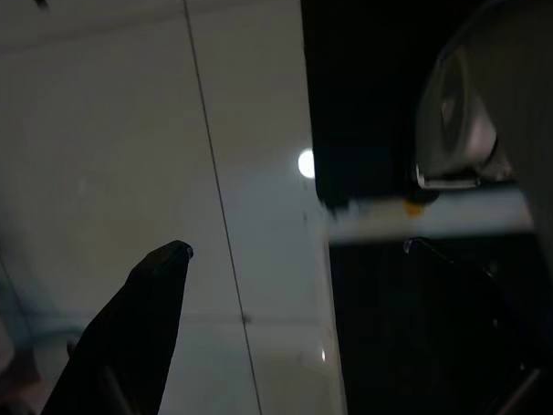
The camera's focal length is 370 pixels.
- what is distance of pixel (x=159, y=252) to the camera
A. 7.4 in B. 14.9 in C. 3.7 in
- C.
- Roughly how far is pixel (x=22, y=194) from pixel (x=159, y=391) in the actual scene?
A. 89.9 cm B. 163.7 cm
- A.
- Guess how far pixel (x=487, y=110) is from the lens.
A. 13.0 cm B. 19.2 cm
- B.
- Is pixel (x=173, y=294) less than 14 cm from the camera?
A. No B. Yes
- B.
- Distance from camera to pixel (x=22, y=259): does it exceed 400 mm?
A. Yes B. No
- A.
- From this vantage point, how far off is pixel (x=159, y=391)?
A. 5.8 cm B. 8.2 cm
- B.
